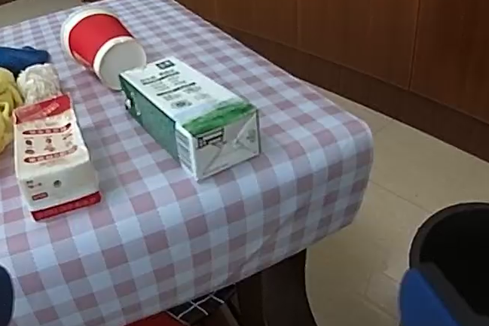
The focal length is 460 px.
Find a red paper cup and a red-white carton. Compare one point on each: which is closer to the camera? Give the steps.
Red paper cup: at (104, 48), depth ≈ 41.5 cm
Red-white carton: at (53, 157), depth ≈ 29.4 cm
Depths: 29.4 < 41.5
Closer: red-white carton
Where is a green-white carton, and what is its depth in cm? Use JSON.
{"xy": [189, 112], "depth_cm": 31.6}
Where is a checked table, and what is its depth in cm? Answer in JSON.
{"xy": [140, 225], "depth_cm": 29.5}
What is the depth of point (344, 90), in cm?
129.9
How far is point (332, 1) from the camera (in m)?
1.186
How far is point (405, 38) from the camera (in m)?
1.055
